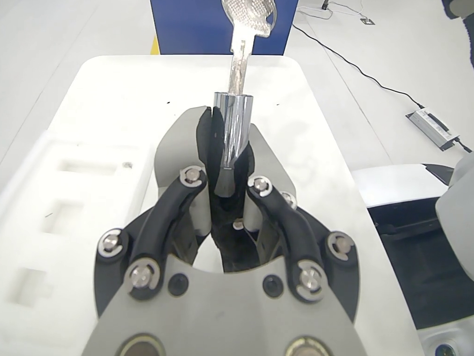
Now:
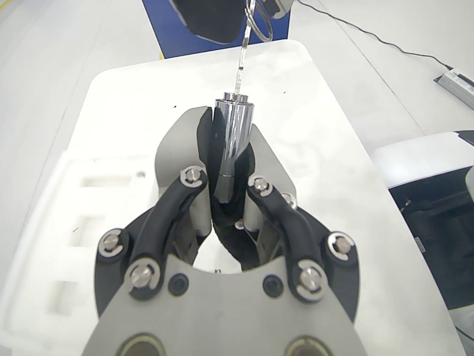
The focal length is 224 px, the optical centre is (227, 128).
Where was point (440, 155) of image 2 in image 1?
[408, 184]
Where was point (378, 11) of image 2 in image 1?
[363, 46]
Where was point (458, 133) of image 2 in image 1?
[426, 165]
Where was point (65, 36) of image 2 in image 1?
[53, 17]
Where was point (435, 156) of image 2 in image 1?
[404, 184]
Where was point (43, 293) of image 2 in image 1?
[5, 281]
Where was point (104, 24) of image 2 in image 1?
[97, 12]
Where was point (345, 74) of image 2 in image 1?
[327, 98]
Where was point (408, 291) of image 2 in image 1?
[380, 305]
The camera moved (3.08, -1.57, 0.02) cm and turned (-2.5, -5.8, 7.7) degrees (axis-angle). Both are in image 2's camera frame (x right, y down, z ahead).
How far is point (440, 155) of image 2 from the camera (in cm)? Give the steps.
Match in image 1: (408, 184)
Lens distortion: too large to triangulate
Depth by eye ≈ 63.7 cm
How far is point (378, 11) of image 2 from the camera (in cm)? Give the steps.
Match in image 1: (363, 46)
Lens distortion: too large to triangulate
Depth by eye ≈ 175.0 cm
